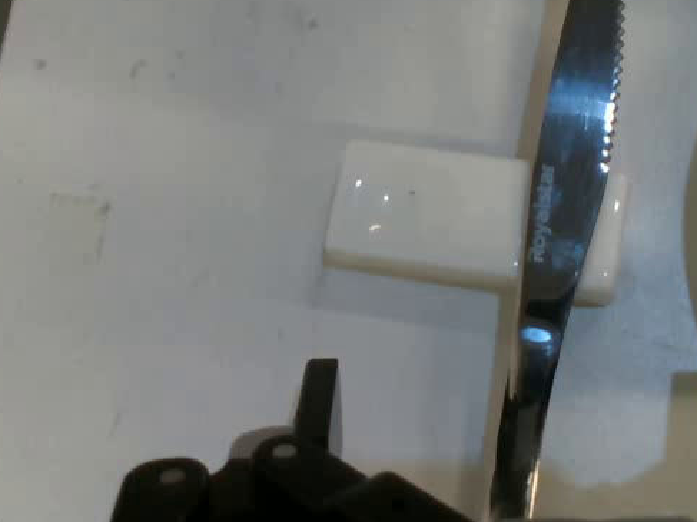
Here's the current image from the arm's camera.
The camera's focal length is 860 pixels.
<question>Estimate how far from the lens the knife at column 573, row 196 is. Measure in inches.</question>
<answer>8.3 inches</answer>
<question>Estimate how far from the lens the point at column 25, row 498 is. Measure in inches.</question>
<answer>9.5 inches</answer>
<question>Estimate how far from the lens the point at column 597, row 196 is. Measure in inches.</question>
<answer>8.3 inches</answer>
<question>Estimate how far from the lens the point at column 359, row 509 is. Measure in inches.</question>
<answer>4.2 inches</answer>
